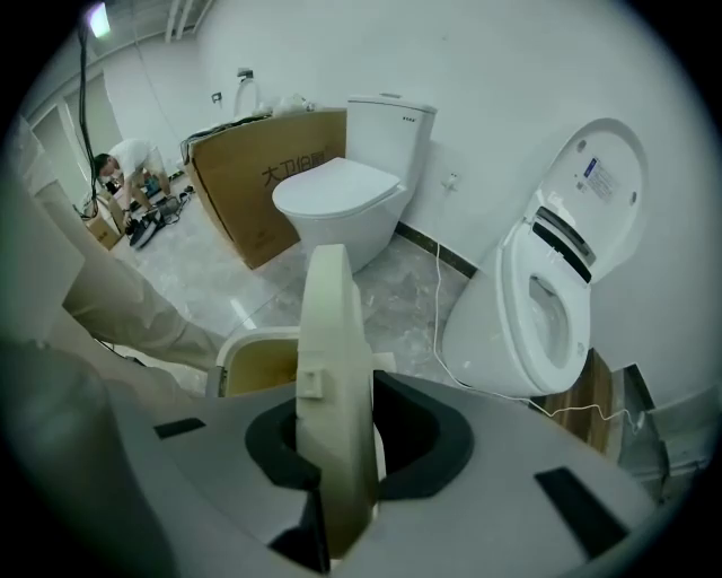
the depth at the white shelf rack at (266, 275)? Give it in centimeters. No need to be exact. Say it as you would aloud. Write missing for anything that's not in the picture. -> missing
Point to the floor. Write missing for anything that's not in the picture. -> (395, 288)
What's the distance from my viewpoint to the trash bin? Give it in centimeters. No need to be exact. Say it as you would aloud. Write missing for anything that's not in the picture. -> twenty-eight centimetres
Kindly provide the distance between point (362, 268) and point (460, 157). Give it in centimeters. No need to be exact. Say it as you would aloud. -> sixty-nine centimetres
